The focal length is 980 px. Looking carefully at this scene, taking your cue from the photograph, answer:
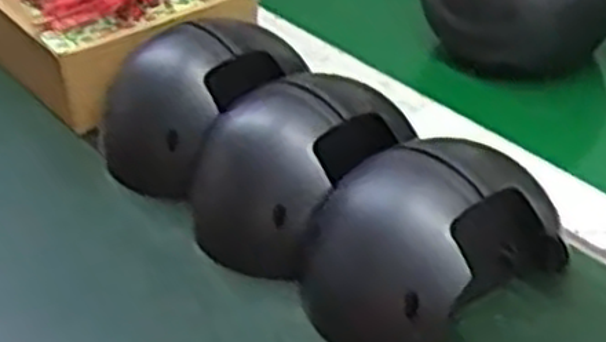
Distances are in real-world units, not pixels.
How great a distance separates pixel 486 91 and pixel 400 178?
23.6cm

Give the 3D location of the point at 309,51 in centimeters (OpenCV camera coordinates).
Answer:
(0.4, -7.4, 61.9)

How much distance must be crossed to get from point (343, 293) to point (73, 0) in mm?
256

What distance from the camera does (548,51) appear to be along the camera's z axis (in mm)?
626

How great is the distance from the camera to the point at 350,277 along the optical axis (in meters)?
0.45

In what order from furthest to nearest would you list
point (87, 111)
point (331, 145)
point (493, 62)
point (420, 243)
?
point (493, 62) > point (87, 111) > point (331, 145) > point (420, 243)

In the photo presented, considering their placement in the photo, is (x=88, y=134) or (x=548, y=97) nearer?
(x=88, y=134)

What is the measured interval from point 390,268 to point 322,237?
0.04m

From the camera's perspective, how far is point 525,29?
24.18 inches

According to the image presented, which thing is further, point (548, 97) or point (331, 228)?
point (548, 97)

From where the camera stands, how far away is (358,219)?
0.45 m

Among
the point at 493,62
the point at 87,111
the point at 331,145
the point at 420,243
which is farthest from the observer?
the point at 493,62

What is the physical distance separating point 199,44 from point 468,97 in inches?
8.44

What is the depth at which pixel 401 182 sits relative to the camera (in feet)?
1.46

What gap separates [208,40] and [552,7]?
214 mm

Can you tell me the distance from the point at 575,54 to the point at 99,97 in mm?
301

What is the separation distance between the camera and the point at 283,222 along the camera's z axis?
0.47 metres

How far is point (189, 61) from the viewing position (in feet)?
1.78

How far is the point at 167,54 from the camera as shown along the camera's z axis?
1.786 feet

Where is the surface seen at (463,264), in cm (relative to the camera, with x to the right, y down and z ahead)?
(6.9, 4.0, 41.8)

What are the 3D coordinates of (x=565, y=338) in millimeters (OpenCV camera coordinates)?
(118, 76, 435)

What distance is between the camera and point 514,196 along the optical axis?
431 mm

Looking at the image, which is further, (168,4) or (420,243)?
(168,4)
